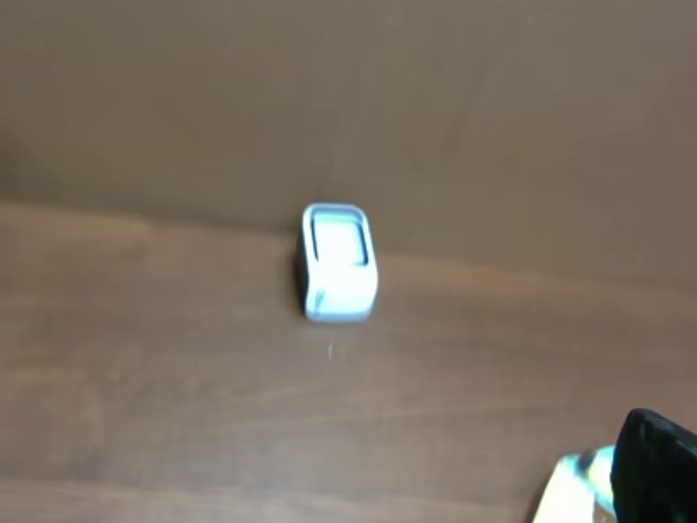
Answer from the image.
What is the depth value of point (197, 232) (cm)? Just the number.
72.6
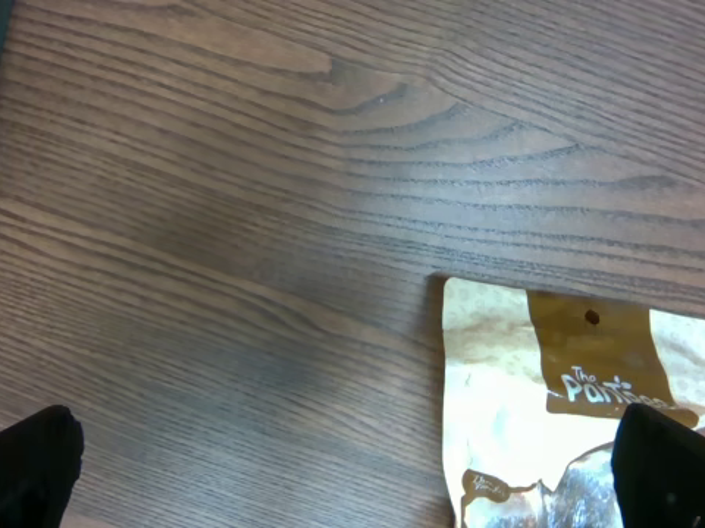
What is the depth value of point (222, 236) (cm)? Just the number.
25.0
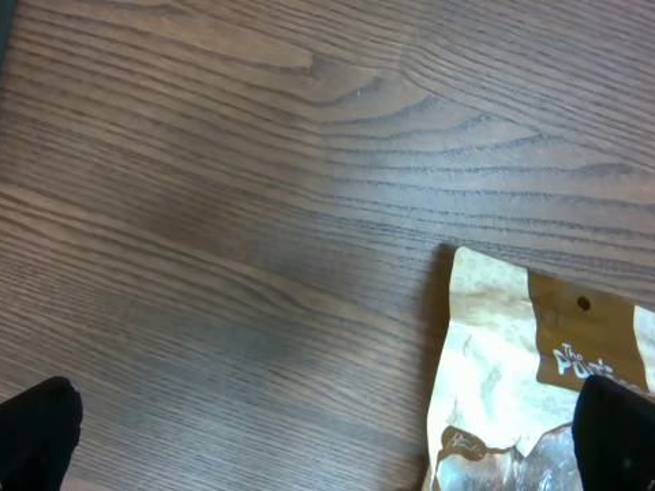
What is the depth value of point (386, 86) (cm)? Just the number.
24.4
